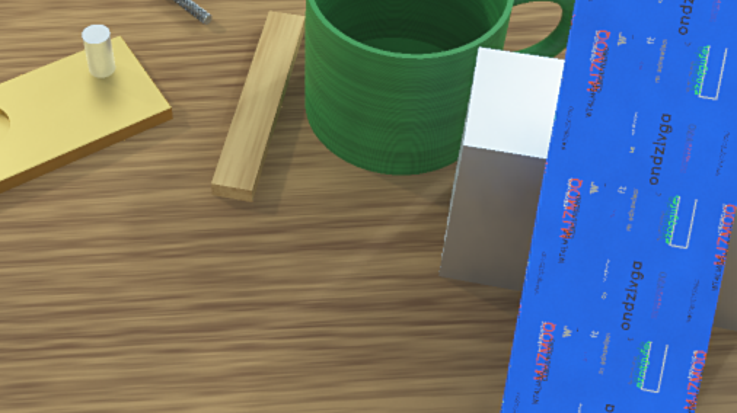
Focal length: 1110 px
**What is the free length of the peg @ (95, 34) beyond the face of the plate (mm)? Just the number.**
23

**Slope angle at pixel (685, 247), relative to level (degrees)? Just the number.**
45

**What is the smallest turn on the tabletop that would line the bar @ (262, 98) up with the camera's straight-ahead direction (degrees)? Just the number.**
6

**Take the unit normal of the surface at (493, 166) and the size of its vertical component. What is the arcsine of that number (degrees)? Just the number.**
0

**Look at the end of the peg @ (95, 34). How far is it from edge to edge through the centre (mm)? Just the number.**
13

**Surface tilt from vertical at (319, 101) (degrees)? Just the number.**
1

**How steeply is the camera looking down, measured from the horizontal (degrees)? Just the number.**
53

